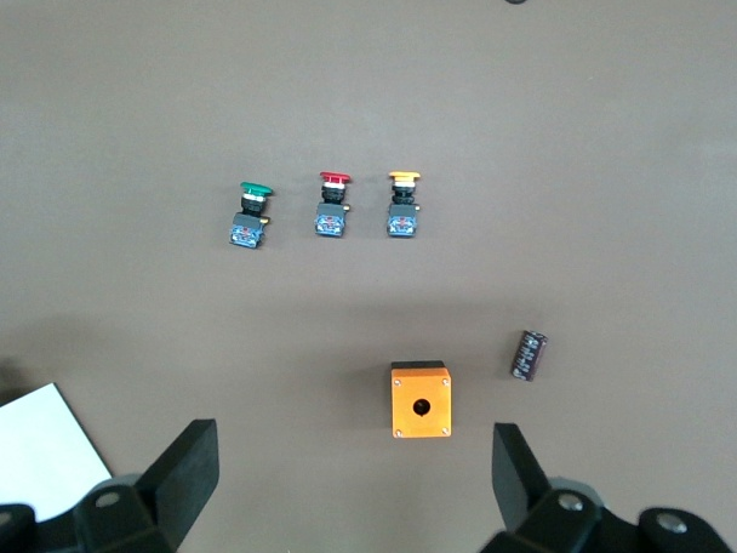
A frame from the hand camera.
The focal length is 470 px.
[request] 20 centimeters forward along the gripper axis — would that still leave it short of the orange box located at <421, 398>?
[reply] Yep
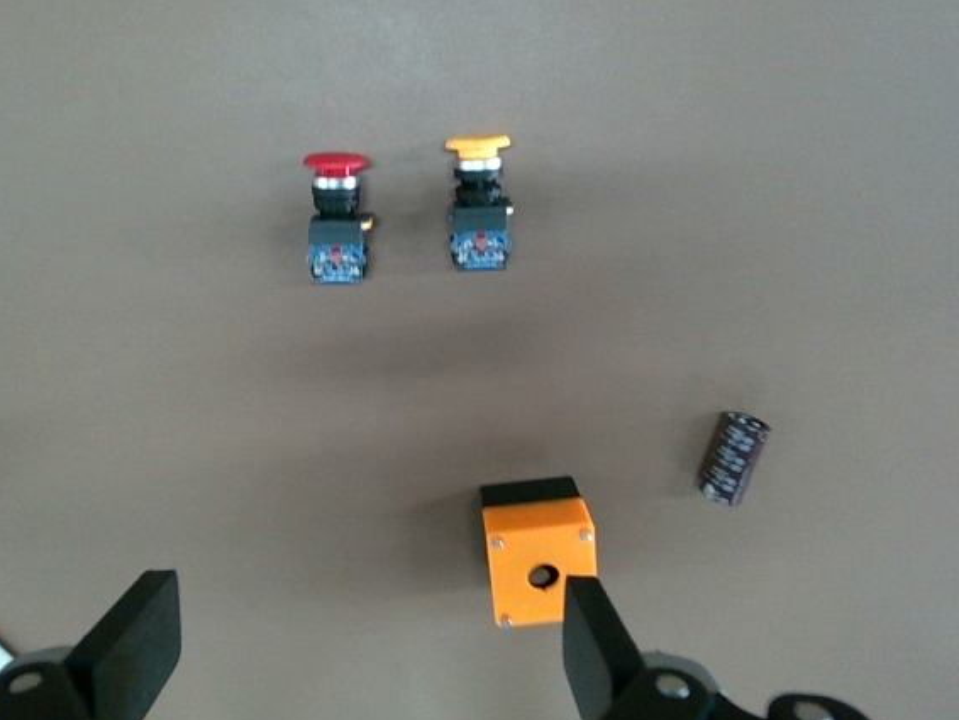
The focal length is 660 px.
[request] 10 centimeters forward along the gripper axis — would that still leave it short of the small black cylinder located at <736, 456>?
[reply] Yep
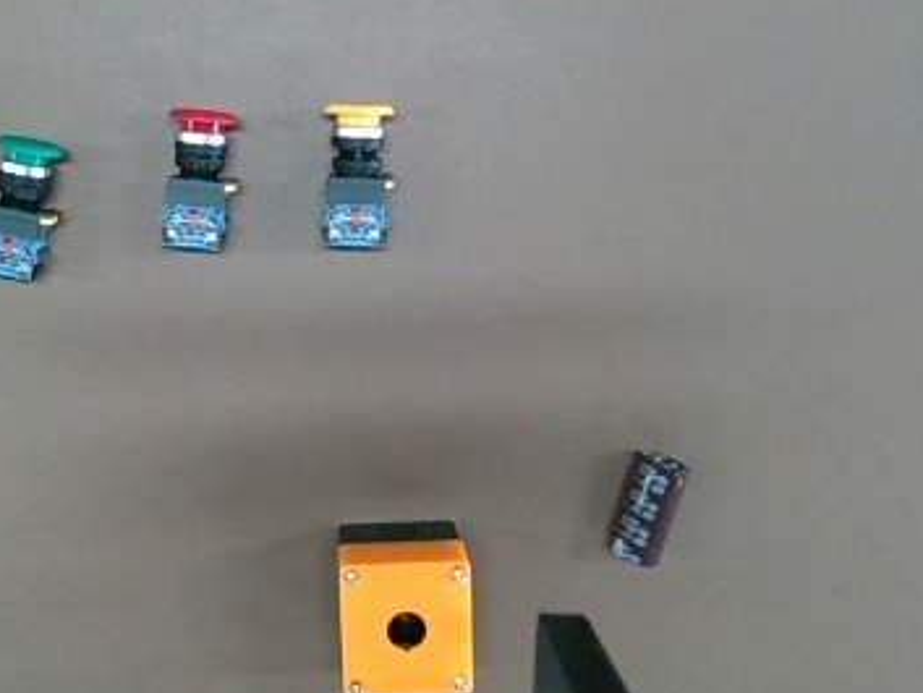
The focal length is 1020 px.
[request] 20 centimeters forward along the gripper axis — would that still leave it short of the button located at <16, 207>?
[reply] Yep
